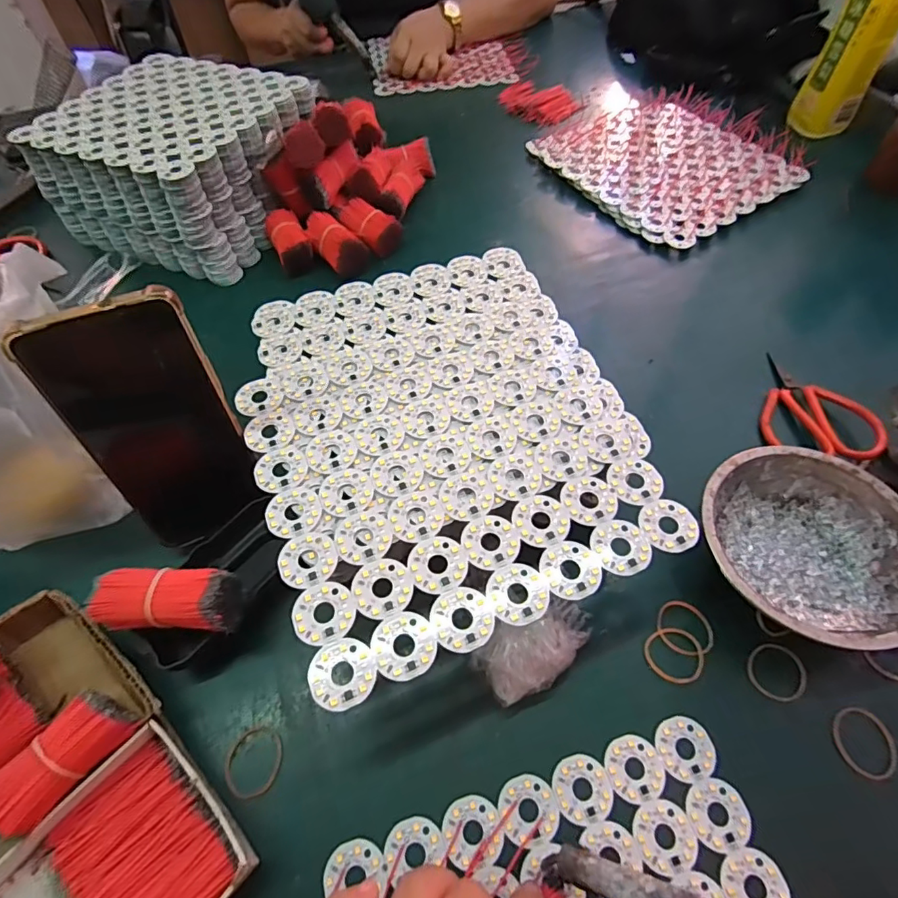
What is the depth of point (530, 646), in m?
0.28
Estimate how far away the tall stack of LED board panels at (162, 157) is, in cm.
54.8
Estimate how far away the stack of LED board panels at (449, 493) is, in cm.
32.8
